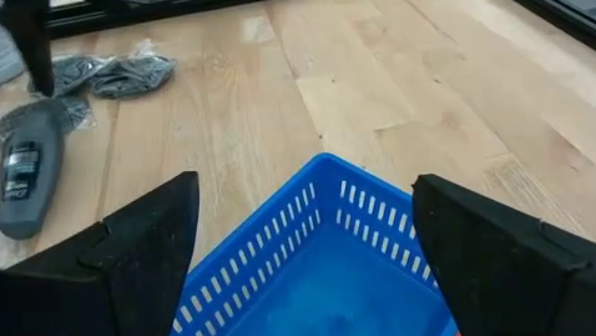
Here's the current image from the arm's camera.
Operator: Need to align with the blue basket at (324, 265): what's my horizontal and vertical correction (cm)? Answer in a sentence.
Robot: 2.9 cm to the right and 12.7 cm down should do it.
Operator: Forward gap along the approach axis between gripper tips and the bottle at (26, 179) (cm)? Tell me briefly.
Robot: Around 18.7 cm to go.
Operator: Sideways adjustment for the bottle at (26, 179) (cm)? Reply in plain English.
Robot: 20.0 cm to the left to line up with the bottle at (26, 179).
Operator: With 6 cm more along my pointing direction, would I still be short of the blue basket at (324, 265)?
Robot: Yes.
